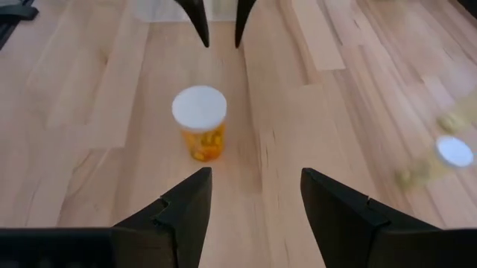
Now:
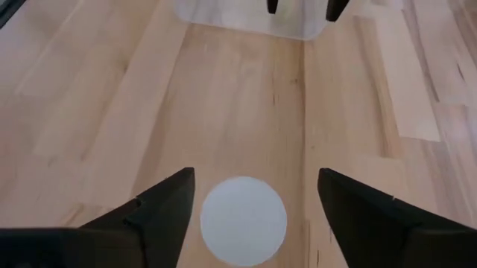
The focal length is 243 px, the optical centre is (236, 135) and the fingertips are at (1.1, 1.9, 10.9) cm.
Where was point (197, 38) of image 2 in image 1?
[158, 33]
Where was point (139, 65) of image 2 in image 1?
[116, 57]
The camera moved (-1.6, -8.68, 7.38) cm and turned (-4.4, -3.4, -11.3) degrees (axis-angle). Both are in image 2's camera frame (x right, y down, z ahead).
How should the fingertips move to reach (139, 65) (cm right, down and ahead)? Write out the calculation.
In image 1: (116, 57)
Lens distortion: small
Corrected for the turn = (116, 57) rotated by (4.4, 3.4, 11.3) degrees = (149, 17)
Parallax in y = 17 - 65 = -48 px
Pixels from centre = 17 - 135 = -118 px
Depth = (focal length * move down - pixels from centre * move ahead) / parallax = (243 * (-8.68) - (-118) * 7.38) / (-48) = (-2109.24 - (-870.84)) / (-48) = -1238.4 / (-48) = 25.8 cm
Right of the camera: about -10.5 cm
Down from the camera: about -7.6 cm
From the fingertips = (right, down, depth) - fingertips = (-10.5, -7.6, 25.8) - (1.1, 1.9, 10.9) = (-11.6, -9.5, 14.9) cm
Between the fingers? no
